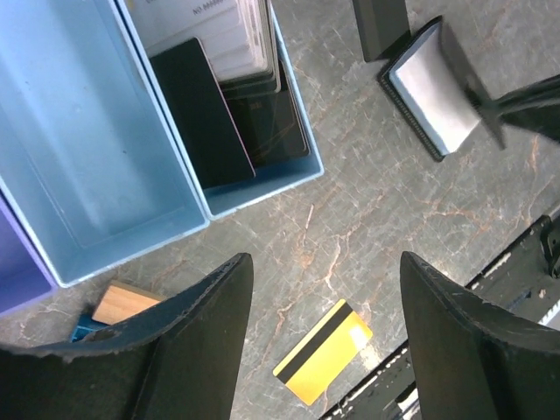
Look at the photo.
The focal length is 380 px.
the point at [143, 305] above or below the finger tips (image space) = below
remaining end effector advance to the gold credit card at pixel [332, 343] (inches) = 1.6
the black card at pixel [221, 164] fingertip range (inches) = 4.7
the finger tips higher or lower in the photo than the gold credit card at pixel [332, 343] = higher
